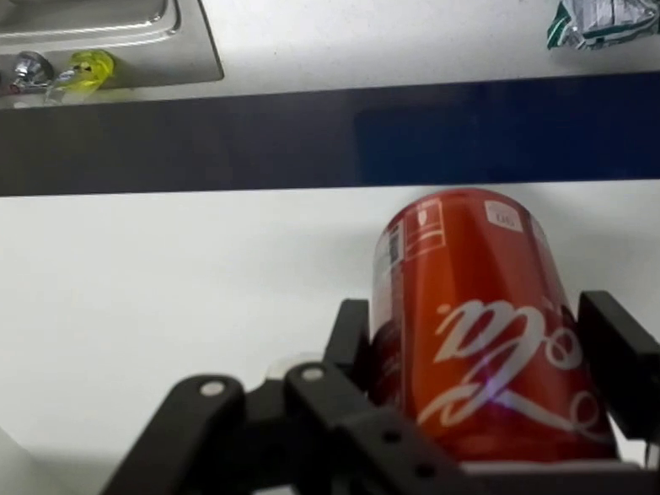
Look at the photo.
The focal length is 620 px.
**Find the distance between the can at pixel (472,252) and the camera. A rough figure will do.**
16 centimeters

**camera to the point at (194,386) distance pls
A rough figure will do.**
12 centimeters

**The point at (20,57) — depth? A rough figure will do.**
101 centimeters

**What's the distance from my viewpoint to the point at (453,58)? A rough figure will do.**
88 centimeters

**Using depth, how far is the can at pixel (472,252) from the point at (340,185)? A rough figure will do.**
9 centimeters

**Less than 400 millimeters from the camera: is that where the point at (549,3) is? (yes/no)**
No

